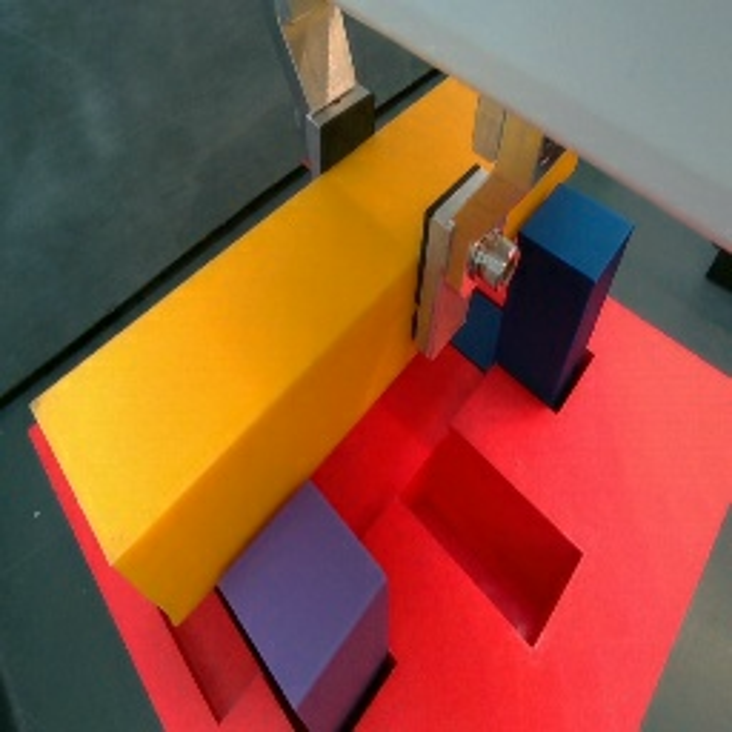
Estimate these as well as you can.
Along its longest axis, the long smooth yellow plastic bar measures 14.0 centimeters.
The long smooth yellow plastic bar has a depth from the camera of 9.2 centimeters.
